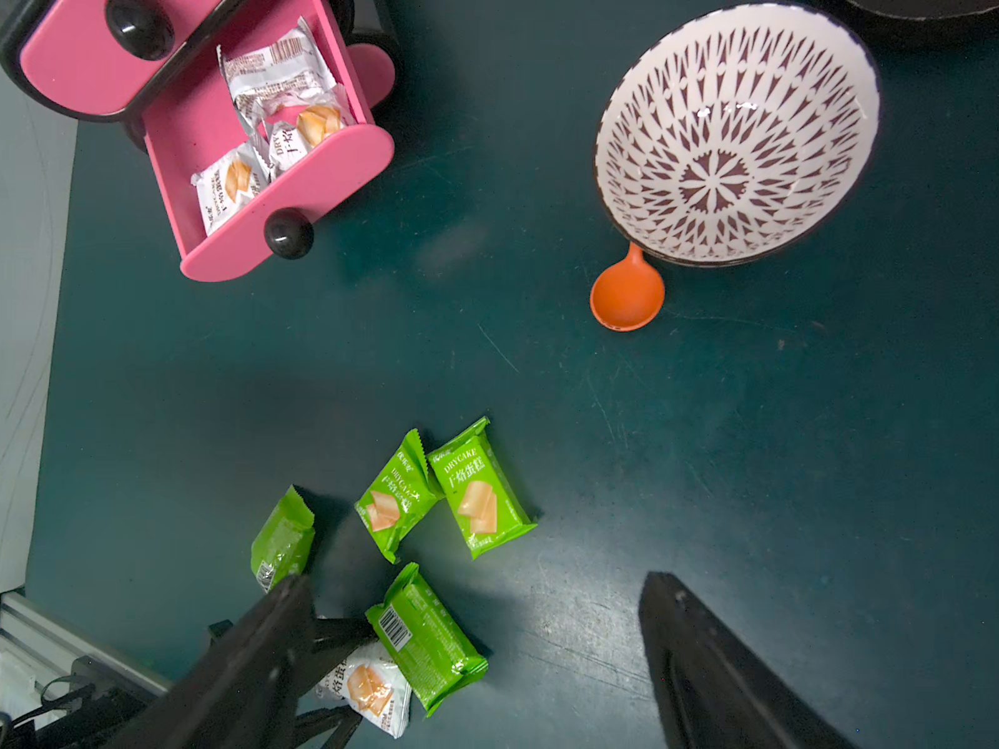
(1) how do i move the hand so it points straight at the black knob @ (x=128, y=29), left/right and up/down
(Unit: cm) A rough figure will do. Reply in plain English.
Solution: Getting the TCP in line with the black knob @ (x=128, y=29) takes 19 centimetres left and 14 centimetres up.
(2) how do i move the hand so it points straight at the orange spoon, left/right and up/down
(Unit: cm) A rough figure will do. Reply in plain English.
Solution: Getting the TCP in line with the orange spoon takes 10 centimetres right and 1 centimetre up.
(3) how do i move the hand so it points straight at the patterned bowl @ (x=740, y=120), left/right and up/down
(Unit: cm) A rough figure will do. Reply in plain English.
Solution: Getting the TCP in line with the patterned bowl takes 15 centimetres right and 10 centimetres up.
